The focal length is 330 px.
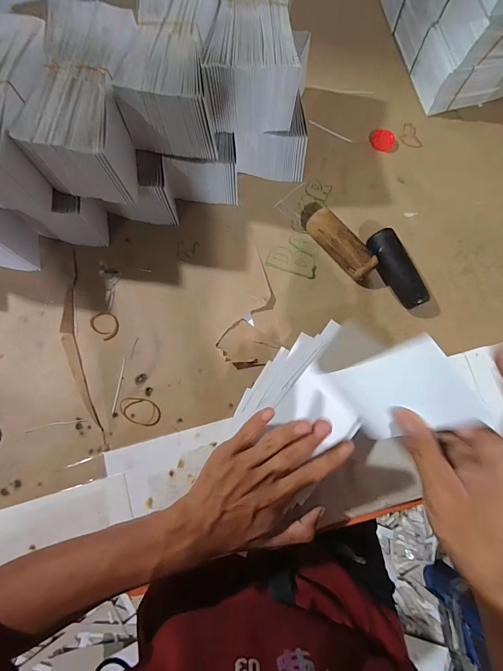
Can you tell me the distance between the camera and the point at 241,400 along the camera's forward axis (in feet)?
1.282

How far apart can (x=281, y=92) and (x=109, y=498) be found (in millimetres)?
473

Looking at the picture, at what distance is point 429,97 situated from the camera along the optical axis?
47.9 centimetres

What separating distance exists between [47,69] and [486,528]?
52.7 centimetres

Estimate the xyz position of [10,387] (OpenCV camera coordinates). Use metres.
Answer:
(-0.289, 0.063, 0.400)

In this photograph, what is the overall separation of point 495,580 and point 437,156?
50.7cm

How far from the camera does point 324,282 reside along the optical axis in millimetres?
427

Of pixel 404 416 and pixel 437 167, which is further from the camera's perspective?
pixel 437 167

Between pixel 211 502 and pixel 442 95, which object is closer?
pixel 211 502

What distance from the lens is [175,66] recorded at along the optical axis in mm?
321

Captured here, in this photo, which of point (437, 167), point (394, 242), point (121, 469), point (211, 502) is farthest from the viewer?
point (437, 167)

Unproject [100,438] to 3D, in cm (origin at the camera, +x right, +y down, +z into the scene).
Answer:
(-17.4, 11.9, 38.1)

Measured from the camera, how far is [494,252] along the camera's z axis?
435 millimetres

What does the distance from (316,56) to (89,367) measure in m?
0.555

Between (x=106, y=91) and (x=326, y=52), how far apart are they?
1.230ft

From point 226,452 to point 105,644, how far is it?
1.057 m

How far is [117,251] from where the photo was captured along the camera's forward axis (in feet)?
1.456

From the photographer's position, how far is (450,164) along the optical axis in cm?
47.0

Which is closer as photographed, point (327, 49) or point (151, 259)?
point (151, 259)

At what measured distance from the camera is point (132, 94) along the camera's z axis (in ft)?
1.044

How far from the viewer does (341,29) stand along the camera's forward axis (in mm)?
526

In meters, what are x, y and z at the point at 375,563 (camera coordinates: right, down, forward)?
(0.171, 0.313, 0.444)

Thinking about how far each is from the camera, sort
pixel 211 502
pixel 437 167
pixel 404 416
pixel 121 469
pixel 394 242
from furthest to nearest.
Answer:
pixel 437 167 → pixel 394 242 → pixel 121 469 → pixel 211 502 → pixel 404 416
